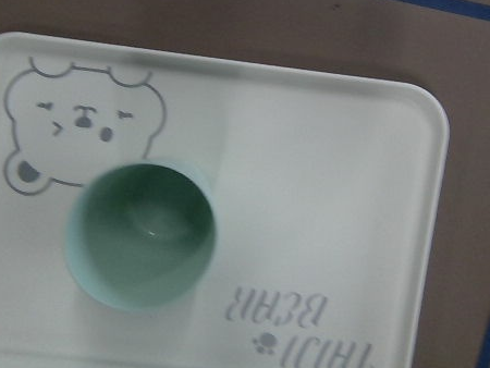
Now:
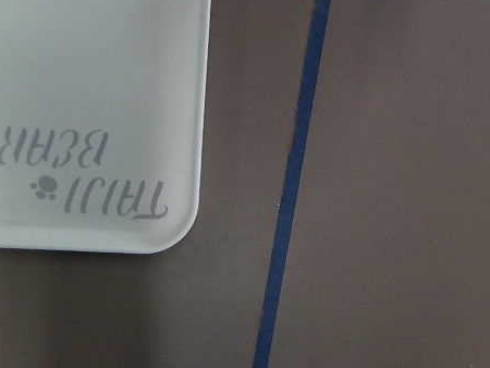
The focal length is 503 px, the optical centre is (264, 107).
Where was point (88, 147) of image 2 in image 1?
[308, 309]
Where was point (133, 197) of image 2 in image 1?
[343, 357]
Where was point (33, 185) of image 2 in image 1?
[254, 341]
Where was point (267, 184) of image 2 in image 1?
[464, 351]
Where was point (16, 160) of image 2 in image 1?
[243, 317]
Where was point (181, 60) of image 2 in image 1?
[399, 235]
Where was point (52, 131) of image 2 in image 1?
[278, 293]
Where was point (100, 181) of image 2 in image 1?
[315, 340]
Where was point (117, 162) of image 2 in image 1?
[332, 324]
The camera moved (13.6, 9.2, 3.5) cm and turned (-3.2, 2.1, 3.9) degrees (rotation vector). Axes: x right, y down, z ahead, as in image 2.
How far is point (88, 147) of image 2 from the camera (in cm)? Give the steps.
Match in image 1: (308, 309)
Lens distortion: small
Corrected for the turn = (308, 309) rotated by (3.2, -2.1, -3.9) degrees = (301, 274)
Shift in x = 301 - 88 = 213 px
Pixels from centre = 301 - 264 = 37 px
Depth = (focal length * move right - pixels from centre * move ahead) / shift = (503 * 13.6 - 37 * 3.5) / 213 = (6840.8 - 129.5) / 213 = 6711.3 / 213 = 31.5 cm
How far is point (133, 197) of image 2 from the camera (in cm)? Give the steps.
Match in image 1: (343, 357)
Lens distortion: small
Corrected for the turn = (343, 357) rotated by (3.2, -2.1, -3.9) degrees = (338, 317)
Shift in x = 338 - 133 = 205 px
Pixels from centre = 338 - 264 = 74 px
Depth = (focal length * move right - pixels from centre * move ahead) / shift = (503 * 13.6 - 74 * 3.5) / 205 = (6840.8 - 259) / 205 = 6581.8 / 205 = 32.1 cm
